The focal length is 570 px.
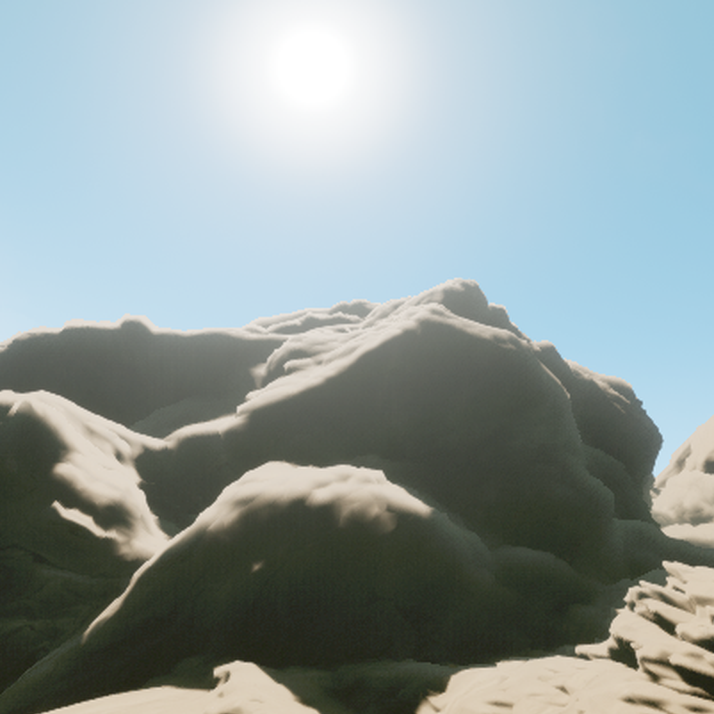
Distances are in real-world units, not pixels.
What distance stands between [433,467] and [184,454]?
45.5 ft

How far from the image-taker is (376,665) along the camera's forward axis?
17967mm

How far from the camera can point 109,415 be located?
156 feet

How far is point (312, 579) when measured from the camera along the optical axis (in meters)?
19.6

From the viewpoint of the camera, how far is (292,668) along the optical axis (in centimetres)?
1744

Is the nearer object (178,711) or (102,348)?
(178,711)

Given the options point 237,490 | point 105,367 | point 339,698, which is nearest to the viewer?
point 339,698

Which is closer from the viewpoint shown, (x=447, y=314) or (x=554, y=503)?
(x=554, y=503)

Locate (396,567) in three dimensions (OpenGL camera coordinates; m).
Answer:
(1.63, -7.85, -21.61)

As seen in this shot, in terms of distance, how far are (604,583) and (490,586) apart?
9.78 meters

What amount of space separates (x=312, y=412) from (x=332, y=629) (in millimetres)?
16265

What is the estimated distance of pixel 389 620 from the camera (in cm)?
2014

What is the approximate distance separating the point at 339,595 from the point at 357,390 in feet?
58.0

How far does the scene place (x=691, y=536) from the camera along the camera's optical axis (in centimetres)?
7415

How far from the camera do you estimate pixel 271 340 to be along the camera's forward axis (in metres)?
50.0

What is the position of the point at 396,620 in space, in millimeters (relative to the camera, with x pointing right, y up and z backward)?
(1536, -9242, -20375)

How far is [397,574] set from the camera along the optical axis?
21770 mm

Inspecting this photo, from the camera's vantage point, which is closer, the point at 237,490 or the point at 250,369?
the point at 237,490

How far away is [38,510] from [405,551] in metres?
12.9

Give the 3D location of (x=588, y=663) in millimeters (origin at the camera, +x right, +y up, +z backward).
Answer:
(6693, -8776, -15917)

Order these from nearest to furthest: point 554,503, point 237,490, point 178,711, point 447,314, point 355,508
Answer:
point 178,711, point 355,508, point 237,490, point 554,503, point 447,314

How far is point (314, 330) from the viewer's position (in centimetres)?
5154

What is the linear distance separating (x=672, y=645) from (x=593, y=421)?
44.2 meters
